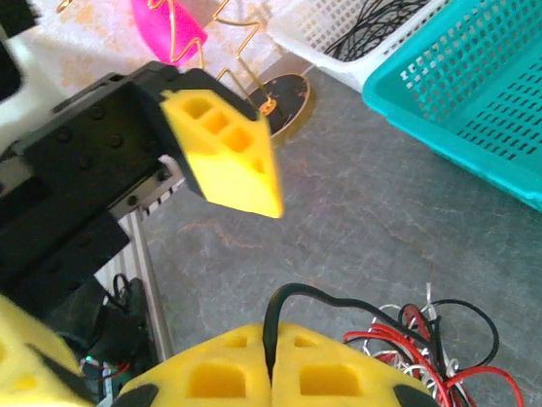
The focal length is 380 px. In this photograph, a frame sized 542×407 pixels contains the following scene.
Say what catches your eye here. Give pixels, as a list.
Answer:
- black cable [347, 305]

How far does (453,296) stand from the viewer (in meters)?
0.324

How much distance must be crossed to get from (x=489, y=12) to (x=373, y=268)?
28.5 centimetres

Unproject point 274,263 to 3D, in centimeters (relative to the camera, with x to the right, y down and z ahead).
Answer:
(0.5, 7.1, 45.3)

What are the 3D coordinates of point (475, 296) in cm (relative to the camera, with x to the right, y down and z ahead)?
(17.0, 7.7, 31.4)

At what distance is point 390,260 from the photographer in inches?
14.74

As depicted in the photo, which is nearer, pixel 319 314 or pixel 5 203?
pixel 5 203

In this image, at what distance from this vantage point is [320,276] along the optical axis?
40.9 cm

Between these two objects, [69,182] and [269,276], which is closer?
[69,182]

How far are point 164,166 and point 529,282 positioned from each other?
0.291m

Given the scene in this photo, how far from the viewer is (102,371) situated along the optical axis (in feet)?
1.592

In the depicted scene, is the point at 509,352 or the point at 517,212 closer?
the point at 509,352

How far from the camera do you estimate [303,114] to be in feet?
1.853

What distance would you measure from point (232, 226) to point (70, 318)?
0.734 ft

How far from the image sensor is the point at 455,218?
0.361 meters

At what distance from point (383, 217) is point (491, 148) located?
0.414ft

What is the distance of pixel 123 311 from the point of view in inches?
19.84

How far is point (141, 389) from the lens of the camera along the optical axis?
6.2cm
